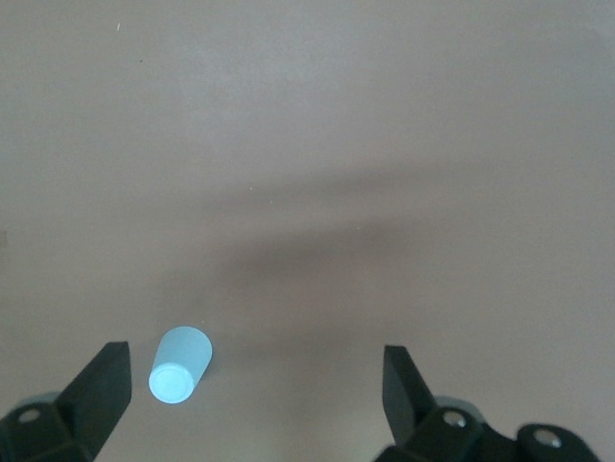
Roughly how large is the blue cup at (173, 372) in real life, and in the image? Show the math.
Actual size ≈ 10.2 cm
Opposite edges: (160, 400), (195, 329)
Size in the image = √((195 - 160)² + (400 - 329)²) = 79 px
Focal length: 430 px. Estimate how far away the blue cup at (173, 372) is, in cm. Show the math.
Depth = focal length × actual size / size in the image = 430 × 10.2 / 79 = 55.5 cm
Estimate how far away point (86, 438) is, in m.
0.116
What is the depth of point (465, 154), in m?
0.568
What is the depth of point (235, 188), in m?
0.571
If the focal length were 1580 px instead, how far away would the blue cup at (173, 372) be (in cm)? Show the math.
Depth = focal length × actual size / size in the image = 1580 × 10.2 / 79 = 204.0 cm
